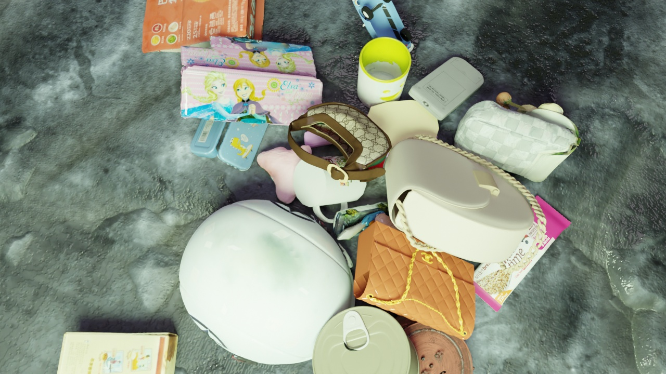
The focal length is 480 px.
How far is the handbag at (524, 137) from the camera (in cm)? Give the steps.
Opposite edges: (471, 107), (569, 155)
Real size across the view: about 17.9 cm
Apparent size = sqrt((569 - 471)^2 + (155 - 107)^2) = 109 px
Distance = focal length * real size / apparent size = 480 * 17.9 / 109 = 78.8 cm
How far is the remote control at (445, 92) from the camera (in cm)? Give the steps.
Opposite edges: (423, 106), (470, 64)
Real size across the view: about 10.9 cm
Apparent size = sqrt((470 - 423)^2 + (106 - 64)^2) = 63 px
Distance = focal length * real size / apparent size = 480 * 10.9 / 63 = 83.0 cm
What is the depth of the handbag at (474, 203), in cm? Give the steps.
Opposite edges: (384, 174), (543, 240)
Real size across the view: about 25.3 cm
Apparent size = sqrt((543 - 384)^2 + (240 - 174)^2) = 172 px
Distance = focal length * real size / apparent size = 480 * 25.3 / 172 = 70.6 cm
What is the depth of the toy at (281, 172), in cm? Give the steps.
Opposite edges: (282, 147), (282, 202)
Real size across the view: about 9.2 cm
Apparent size = 202 - 147 = 55 px
Distance = focal length * real size / apparent size = 480 * 9.2 / 55 = 80.3 cm
